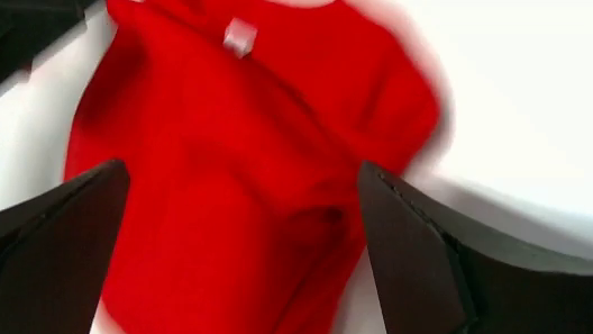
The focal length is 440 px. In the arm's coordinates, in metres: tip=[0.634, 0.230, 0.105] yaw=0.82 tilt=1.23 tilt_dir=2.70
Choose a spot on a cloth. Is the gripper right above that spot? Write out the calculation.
Cloth: at (242, 238)
Going straight down, the gripper lands at: (341, 182)
Error right in the picture ≈ -0.050 m
Error up in the picture ≈ -0.025 m
Picture right, in the arm's axes = (cos(yaw), sin(yaw)) = (cos(0.82), sin(0.82)) = (0.682, 0.731)
Picture up, in the arm's axes = (-sin(yaw), cos(yaw)) = (-0.731, 0.682)
Move = error right × picture right + error up × picture up = -0.050 × (0.682, 0.731) + (-0.025) × (-0.731, 0.682) = (-0.016, -0.054) m
Target = tip + move = (0.634, 0.230) + (-0.016, -0.054) = (0.618, 0.176) m
Length of the move = √((-0.016)² + (-0.054)²) = 0.056 m
Lined up (within 0.02 m)? 0.056 ≥ 0.02, so no
